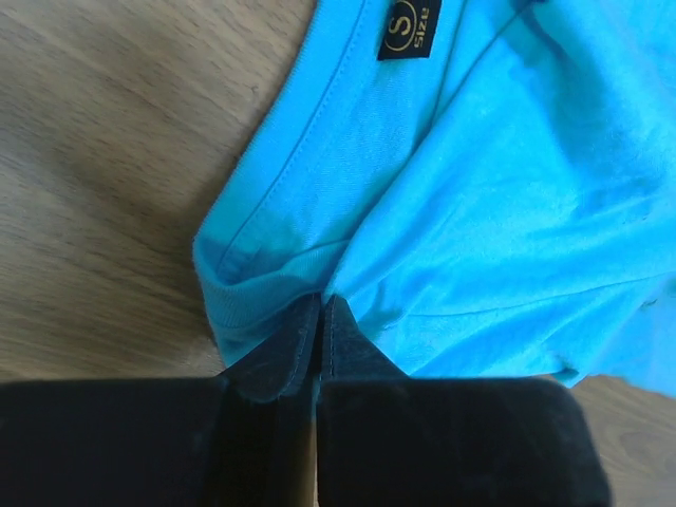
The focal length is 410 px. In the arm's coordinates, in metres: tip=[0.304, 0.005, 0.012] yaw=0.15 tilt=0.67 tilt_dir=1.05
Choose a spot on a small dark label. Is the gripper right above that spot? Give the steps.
Small dark label: at (412, 23)
Where the gripper would land: (324, 304)
Offset right in the picture ≈ 0.026 m
Offset up in the picture ≈ 0.089 m
Picture right, in the arm's axes = (cos(yaw), sin(yaw)) = (cos(0.15), sin(0.15)) = (0.989, 0.149)
Picture up, in the arm's axes = (-sin(yaw), cos(yaw)) = (-0.149, 0.989)
Move = offset right * picture right + offset up * picture up = 0.026 * (0.989, 0.149) + 0.089 * (-0.149, 0.989) = (0.012, 0.092) m
Target = tip + move = (0.304, 0.005) + (0.012, 0.092) = (0.316, 0.097) m
Distance to move = sqrt(0.012^2 + 0.092^2) = 0.093 m
Lined up (within 0.02 m)? 0.093 >= 0.02, so no
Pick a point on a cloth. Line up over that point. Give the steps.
Cloth: at (477, 190)
Where the gripper would land: (324, 304)
Offset right in the picture ≈ 0.061 m
Offset up in the picture ≈ 0.036 m
Picture right, in the arm's axes = (cos(yaw), sin(yaw)) = (cos(0.15), sin(0.15)) = (0.989, 0.149)
Picture up, in the arm's axes = (-sin(yaw), cos(yaw)) = (-0.149, 0.989)
Move = offset right * picture right + offset up * picture up = 0.061 * (0.989, 0.149) + 0.036 * (-0.149, 0.989) = (0.055, 0.045) m
Target = tip + move = (0.304, 0.005) + (0.055, 0.045) = (0.359, 0.050) m
Distance to move = sqrt(0.055^2 + 0.045^2) = 0.071 m
Lined up to begin with (within 0.02 m)? 0.071 >= 0.02, so no
